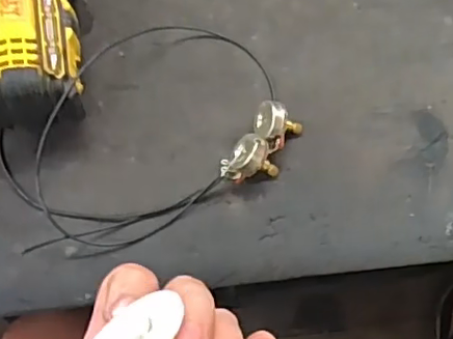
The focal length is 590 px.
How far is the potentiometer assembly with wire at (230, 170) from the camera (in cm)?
34.9
